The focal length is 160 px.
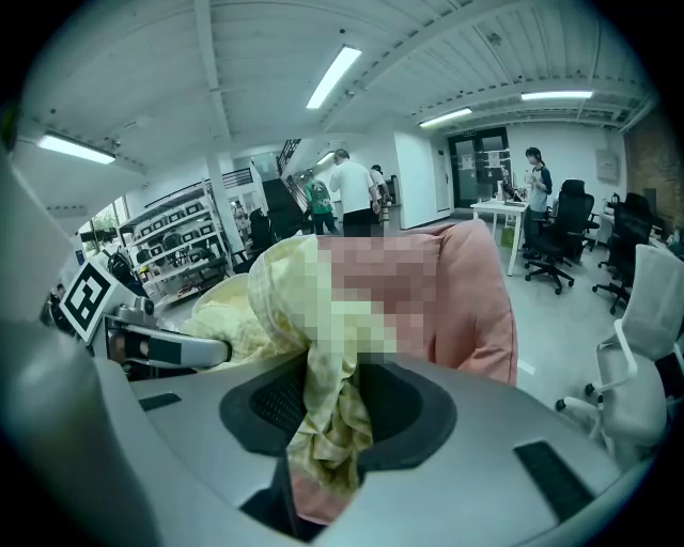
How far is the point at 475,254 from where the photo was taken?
1.054 feet

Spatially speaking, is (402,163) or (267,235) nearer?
(267,235)

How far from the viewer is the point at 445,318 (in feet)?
1.168

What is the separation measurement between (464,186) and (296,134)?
4.715 m

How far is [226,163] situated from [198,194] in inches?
42.62

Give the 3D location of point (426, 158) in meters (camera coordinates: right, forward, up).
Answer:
(2.239, 3.409, 2.875)

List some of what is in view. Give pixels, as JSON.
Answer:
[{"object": "cloth", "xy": [288, 311]}]

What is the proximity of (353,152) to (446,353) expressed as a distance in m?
4.920

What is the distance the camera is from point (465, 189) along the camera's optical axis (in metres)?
3.756

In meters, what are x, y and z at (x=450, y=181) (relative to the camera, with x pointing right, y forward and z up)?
(3.315, 3.961, 2.668)

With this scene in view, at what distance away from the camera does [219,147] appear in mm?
2235

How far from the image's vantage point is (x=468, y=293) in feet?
1.013

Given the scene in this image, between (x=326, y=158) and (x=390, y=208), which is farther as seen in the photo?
(x=326, y=158)

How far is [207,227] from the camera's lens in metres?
2.354

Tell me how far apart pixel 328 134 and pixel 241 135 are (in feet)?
6.305

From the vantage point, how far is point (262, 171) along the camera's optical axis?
3.492 meters

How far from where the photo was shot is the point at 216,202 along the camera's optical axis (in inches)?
99.81
